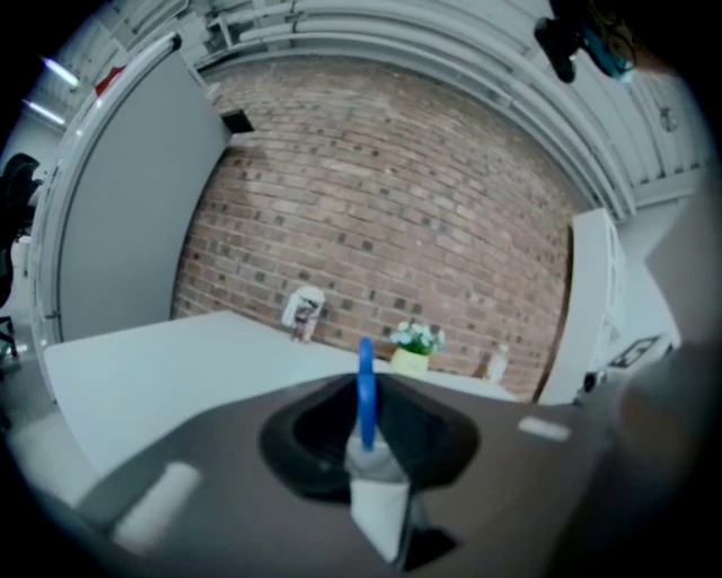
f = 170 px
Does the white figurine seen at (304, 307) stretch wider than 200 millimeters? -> no
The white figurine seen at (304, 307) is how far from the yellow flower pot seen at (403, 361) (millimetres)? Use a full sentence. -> The segment joining the yellow flower pot seen at (403, 361) and the white figurine seen at (304, 307) has a length of 369 millimeters.
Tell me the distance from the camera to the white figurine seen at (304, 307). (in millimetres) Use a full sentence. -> From the viewpoint of this photo, the white figurine seen at (304, 307) is 510 millimeters away.
